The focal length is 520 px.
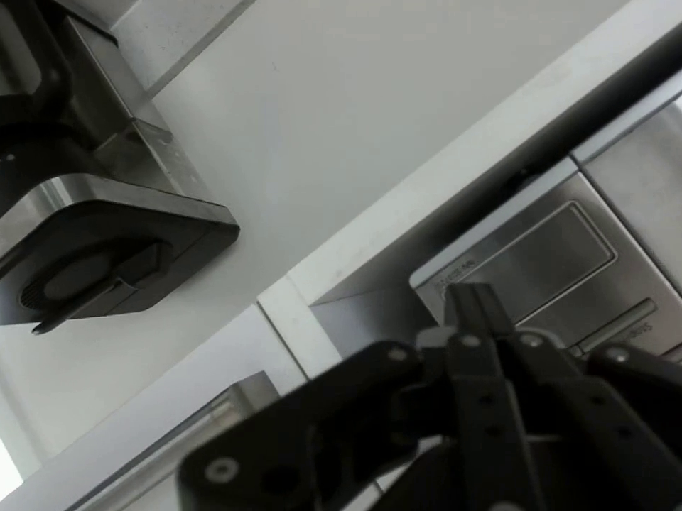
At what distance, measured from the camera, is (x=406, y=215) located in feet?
0.74

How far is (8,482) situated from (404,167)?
28.64 inches

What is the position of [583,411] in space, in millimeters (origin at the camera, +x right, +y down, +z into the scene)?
(43, 28, 91)

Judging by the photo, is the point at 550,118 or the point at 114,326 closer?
the point at 550,118

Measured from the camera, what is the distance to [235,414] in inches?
8.99

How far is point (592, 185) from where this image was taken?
0.697 ft

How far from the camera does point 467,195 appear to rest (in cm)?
23.1

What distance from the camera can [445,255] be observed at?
9.12 inches

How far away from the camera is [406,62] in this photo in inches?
23.33

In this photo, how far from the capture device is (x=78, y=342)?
730mm

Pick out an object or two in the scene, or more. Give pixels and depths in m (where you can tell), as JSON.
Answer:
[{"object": "steel cabinet handle", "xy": [176, 450]}, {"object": "bottom silver button", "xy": [550, 249], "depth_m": 0.217}]

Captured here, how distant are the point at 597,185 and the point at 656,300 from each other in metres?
0.05

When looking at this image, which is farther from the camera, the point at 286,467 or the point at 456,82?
the point at 456,82

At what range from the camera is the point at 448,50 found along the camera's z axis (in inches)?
22.76

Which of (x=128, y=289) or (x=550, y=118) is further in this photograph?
(x=128, y=289)

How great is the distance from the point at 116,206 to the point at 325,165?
0.26 meters

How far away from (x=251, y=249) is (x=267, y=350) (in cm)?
41.3

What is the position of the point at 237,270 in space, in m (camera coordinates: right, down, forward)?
(-0.128, 0.019, 0.657)
